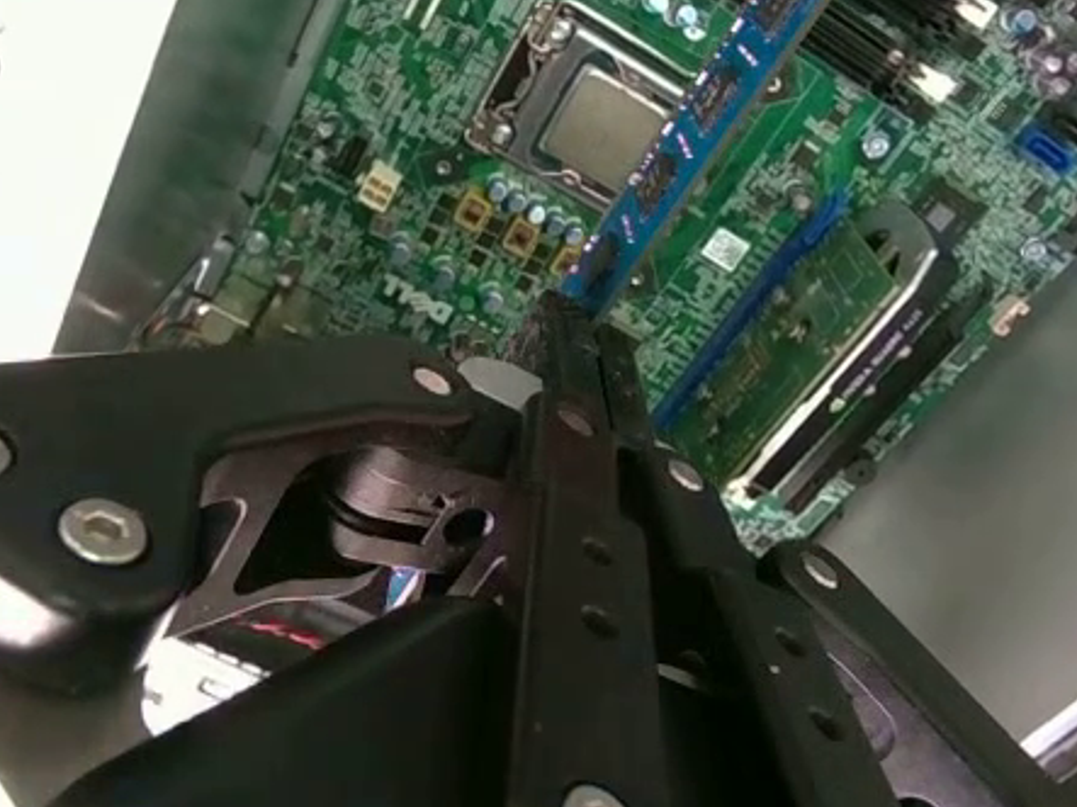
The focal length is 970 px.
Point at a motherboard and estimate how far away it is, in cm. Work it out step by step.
Position in the image: (932, 161)
Edge pixels: (347, 3), (1061, 273)
Size in the image = √((1061 - 347)² + (273 - 3)²) = 763 px
Physical size ≈ 24.6 cm
Depth = focal length × physical size / size in the image = 970 × 24.6 / 763 = 31.3 cm
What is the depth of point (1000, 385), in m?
0.325
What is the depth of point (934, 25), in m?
0.269
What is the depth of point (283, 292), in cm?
34.0
